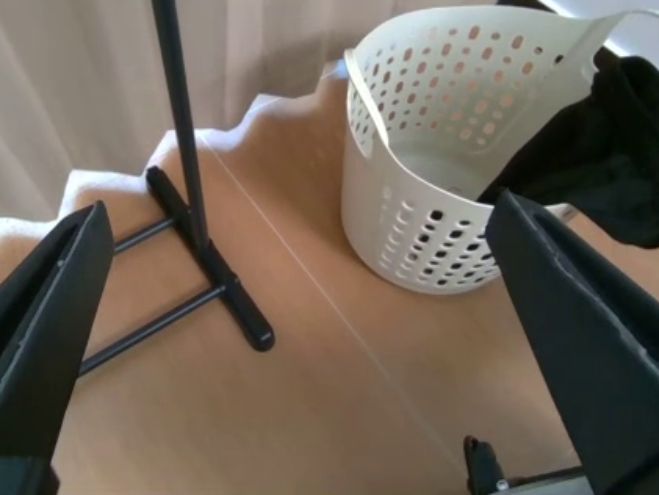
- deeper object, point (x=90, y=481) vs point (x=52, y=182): Point (x=52, y=182).
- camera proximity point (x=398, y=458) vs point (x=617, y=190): Point (x=617, y=190).
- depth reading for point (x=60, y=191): 87.9 centimetres.
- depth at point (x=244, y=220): 96.0 centimetres.
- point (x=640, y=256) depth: 102.1 centimetres.
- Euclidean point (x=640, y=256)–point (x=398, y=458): 60.7 centimetres.
